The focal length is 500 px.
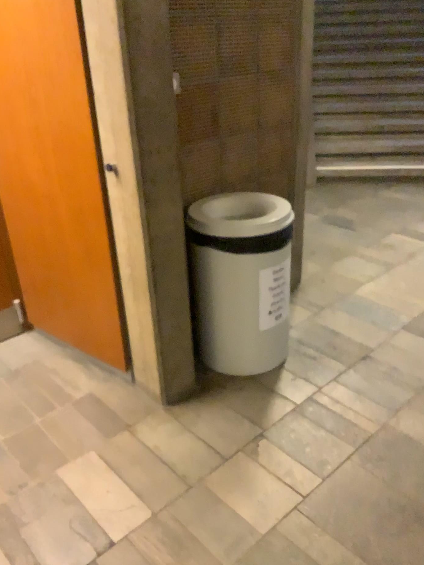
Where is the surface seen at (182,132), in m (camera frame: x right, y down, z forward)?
(-0.12, -0.64, 2.13)

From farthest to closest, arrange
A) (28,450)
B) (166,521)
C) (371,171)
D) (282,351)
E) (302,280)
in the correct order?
1. (371,171)
2. (302,280)
3. (282,351)
4. (28,450)
5. (166,521)

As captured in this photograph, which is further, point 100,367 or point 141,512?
point 100,367

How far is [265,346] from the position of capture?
2.22 m

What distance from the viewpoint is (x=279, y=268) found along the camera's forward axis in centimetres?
208

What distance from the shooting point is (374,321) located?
2622mm

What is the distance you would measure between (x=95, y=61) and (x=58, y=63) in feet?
0.68

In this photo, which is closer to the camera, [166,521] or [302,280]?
[166,521]

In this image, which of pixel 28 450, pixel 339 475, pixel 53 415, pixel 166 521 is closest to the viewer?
pixel 166 521

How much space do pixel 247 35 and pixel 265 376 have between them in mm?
1527

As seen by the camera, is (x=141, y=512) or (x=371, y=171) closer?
(x=141, y=512)

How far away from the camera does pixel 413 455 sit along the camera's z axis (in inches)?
70.9

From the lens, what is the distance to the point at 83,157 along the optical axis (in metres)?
1.84

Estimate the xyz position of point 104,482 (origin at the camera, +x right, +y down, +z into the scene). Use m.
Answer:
(-0.38, 0.70, 1.75)

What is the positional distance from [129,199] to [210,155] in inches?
26.3

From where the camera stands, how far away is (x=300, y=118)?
256 cm

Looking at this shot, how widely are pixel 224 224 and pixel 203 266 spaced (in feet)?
0.65

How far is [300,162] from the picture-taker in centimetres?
270

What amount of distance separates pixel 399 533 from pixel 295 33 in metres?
2.14

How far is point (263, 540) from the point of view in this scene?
5.02ft

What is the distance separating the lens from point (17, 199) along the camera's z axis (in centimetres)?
229

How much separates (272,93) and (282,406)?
1.47 meters

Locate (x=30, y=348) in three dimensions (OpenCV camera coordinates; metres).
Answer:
(-0.92, 0.34, 2.53)
